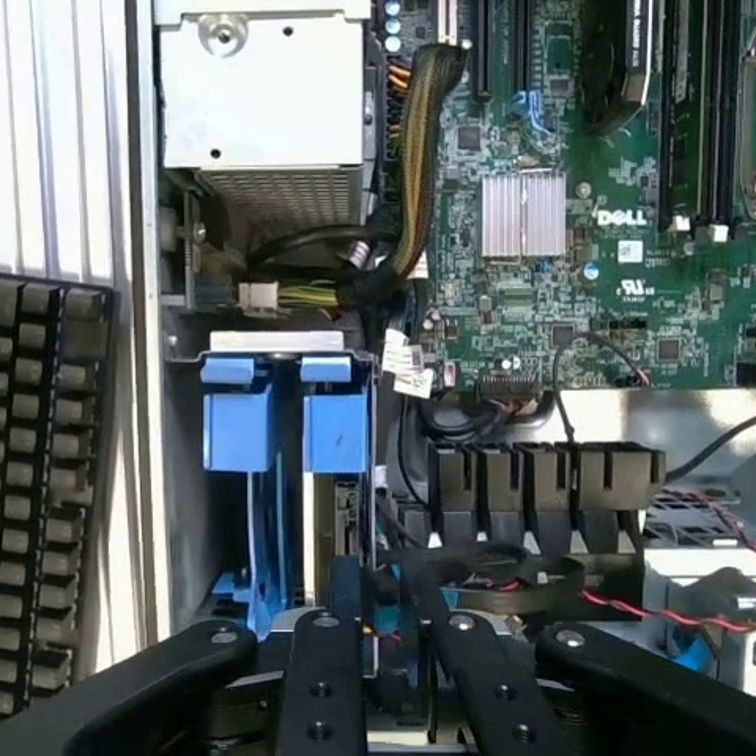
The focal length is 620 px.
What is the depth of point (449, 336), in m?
0.341
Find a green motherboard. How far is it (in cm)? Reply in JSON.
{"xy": [707, 311], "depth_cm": 33.6}
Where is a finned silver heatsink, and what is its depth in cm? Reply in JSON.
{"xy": [522, 203], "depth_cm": 32.8}
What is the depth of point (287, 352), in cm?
20.7
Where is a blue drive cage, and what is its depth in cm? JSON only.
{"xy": [249, 392], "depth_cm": 21.1}
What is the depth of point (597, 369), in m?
0.342
